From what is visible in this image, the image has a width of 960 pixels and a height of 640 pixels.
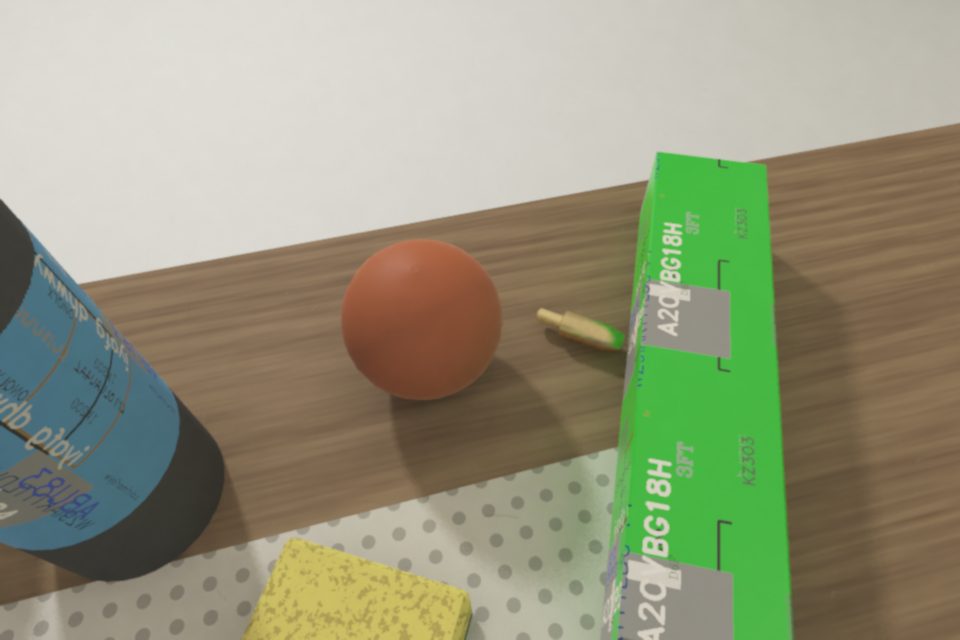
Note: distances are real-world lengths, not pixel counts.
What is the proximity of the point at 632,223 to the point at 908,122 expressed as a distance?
164.6 cm

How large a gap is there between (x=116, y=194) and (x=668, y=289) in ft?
5.081

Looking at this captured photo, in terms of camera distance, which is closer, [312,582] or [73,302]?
[73,302]

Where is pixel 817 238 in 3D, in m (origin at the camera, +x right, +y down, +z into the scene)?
(0.151, -0.037, 0.286)

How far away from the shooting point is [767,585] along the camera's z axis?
17.0 cm

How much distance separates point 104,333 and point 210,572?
0.094 metres

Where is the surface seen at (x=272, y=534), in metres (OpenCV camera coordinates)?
(-0.071, 0.073, 0.217)

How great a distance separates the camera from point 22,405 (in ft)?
0.442

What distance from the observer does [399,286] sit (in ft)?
0.669

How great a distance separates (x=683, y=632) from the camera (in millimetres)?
164

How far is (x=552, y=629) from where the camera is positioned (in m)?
0.198

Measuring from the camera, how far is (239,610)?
0.203 m

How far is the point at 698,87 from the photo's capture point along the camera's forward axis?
1639 mm

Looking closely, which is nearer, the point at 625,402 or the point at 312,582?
the point at 312,582

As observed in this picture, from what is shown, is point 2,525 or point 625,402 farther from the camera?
point 625,402

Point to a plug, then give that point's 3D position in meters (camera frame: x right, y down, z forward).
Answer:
[583, 330], at (0.040, 0.004, 0.249)

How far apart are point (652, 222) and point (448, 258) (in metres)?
0.084

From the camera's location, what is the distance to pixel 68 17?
6.136ft
